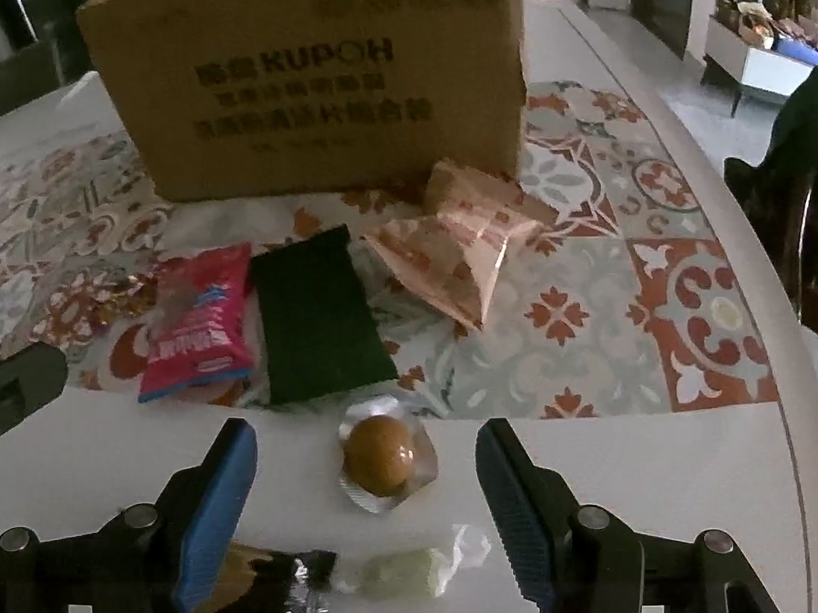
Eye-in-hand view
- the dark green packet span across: 4.7 cm
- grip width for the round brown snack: 2.5 cm
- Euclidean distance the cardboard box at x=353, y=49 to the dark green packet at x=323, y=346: 13.4 cm
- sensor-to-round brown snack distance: 15.0 cm
